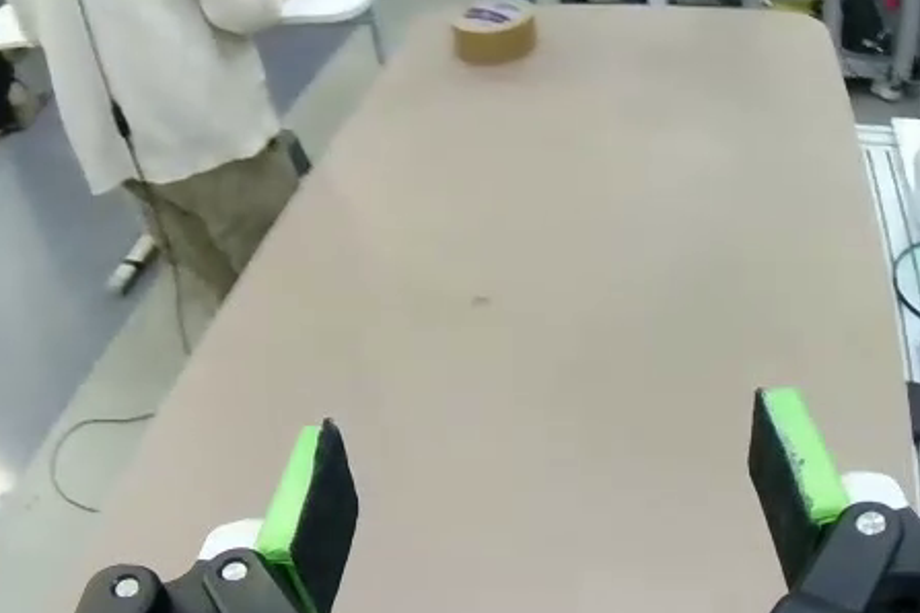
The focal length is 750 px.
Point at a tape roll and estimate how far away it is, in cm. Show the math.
Location: (494, 31)
Edges: (453, 31), (536, 31)
Apparent size = 536 - 453 = 83 px
Real size ≈ 10.6 cm
Distance from the camera = focal length × real size / apparent size = 750 × 10.6 / 83 = 95.8 cm
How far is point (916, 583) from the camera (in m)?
0.08
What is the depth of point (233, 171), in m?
1.07
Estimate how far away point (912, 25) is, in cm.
208.7
